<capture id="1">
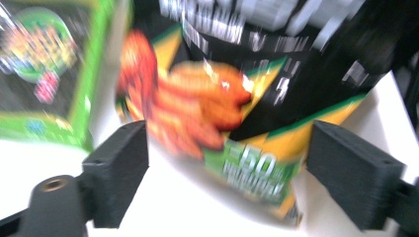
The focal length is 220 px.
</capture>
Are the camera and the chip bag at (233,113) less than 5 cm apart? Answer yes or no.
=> no
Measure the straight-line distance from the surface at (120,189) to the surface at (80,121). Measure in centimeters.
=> 10.1
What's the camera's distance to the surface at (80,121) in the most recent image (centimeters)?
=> 14.8
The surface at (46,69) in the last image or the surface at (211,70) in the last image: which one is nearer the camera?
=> surface at (211,70) in the last image
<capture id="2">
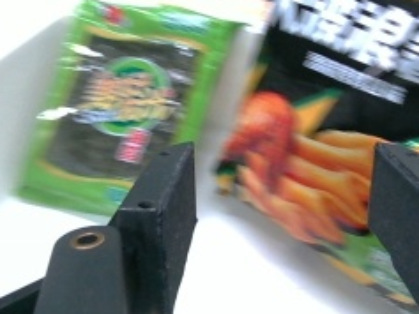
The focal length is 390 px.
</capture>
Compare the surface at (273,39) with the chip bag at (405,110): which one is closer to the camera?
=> chip bag at (405,110)
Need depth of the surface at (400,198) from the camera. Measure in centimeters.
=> 8.3
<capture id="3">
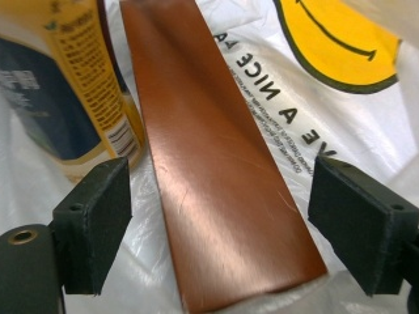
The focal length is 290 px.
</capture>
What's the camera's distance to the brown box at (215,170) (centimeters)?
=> 12.2
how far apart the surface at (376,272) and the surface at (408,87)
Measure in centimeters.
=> 19.6
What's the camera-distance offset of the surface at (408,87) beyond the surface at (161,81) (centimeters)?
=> 6.9
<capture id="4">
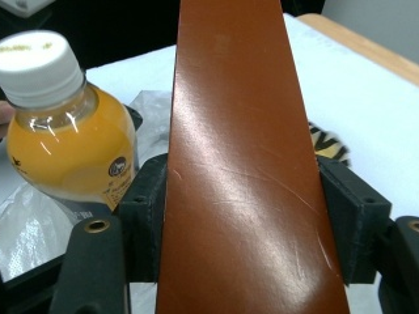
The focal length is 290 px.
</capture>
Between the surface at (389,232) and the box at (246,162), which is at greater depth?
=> box at (246,162)
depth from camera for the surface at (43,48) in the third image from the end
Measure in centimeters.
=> 25.4
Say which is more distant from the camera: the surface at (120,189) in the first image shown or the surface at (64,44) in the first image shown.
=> surface at (64,44) in the first image shown
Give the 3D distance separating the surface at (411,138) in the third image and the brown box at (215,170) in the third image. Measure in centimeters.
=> 14.5
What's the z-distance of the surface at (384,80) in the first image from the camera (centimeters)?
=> 22.7
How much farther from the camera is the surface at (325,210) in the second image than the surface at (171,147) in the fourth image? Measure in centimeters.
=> 6.6
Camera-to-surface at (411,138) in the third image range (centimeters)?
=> 18.8
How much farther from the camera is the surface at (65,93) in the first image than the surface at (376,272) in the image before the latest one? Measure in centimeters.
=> 7.9
